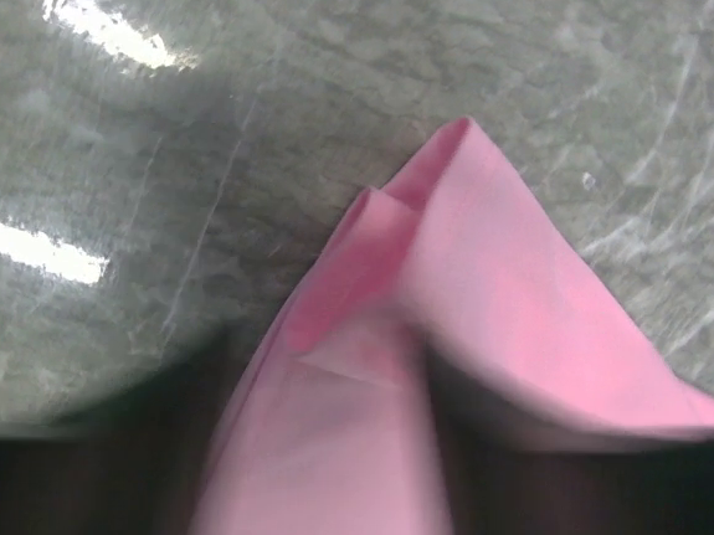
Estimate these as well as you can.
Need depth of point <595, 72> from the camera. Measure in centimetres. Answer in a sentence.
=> In camera coordinates, point <595, 72> has a depth of 19.6cm.
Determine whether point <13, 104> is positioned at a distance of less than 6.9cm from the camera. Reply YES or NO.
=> NO
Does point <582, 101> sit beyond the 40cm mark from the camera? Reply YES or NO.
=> NO
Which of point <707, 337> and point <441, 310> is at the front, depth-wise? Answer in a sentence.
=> Between point <707, 337> and point <441, 310>, the one that comes first in depth is point <441, 310>.
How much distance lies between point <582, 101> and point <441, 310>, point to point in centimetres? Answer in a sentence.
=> In the real scene, point <582, 101> and point <441, 310> are separated by 10.2cm, point to point.
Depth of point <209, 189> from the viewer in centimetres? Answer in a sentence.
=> From where the picture was taken, point <209, 189> is about 15.9cm away.
